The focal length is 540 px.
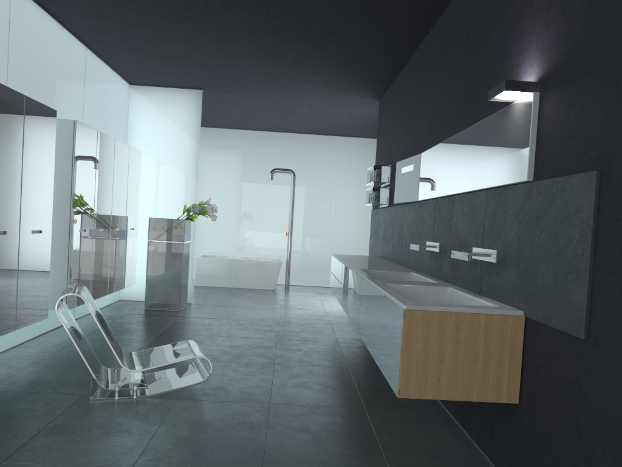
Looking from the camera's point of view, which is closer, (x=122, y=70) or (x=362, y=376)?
(x=362, y=376)

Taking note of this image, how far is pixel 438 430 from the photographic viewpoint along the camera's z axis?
4.17 meters

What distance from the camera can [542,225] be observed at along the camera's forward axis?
3.05 metres

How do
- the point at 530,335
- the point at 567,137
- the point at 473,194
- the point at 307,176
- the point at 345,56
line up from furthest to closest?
the point at 307,176 → the point at 345,56 → the point at 473,194 → the point at 530,335 → the point at 567,137

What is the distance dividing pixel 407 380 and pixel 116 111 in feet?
24.2

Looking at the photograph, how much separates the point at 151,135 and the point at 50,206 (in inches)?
159

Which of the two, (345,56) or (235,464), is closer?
(235,464)

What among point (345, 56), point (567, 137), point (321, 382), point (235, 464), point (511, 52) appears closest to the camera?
point (567, 137)

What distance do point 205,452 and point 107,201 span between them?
16.0ft

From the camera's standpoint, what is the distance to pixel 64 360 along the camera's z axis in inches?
215

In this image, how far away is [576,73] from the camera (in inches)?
111

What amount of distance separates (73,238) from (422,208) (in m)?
4.05

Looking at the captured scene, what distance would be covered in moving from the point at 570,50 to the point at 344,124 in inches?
363

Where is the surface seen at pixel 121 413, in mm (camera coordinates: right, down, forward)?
(-1449, 1285, 4110)

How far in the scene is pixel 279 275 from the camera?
529 inches

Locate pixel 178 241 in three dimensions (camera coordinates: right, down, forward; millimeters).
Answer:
(-2140, -67, 8725)

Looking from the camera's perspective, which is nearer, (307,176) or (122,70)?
(122,70)

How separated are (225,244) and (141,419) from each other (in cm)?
947

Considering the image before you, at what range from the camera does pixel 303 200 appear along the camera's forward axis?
13.4 m

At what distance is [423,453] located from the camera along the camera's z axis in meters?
3.70

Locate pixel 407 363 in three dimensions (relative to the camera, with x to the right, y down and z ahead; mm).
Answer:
(572, 701, 3199)

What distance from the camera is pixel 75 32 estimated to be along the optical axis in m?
6.85

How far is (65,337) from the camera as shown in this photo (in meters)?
6.47
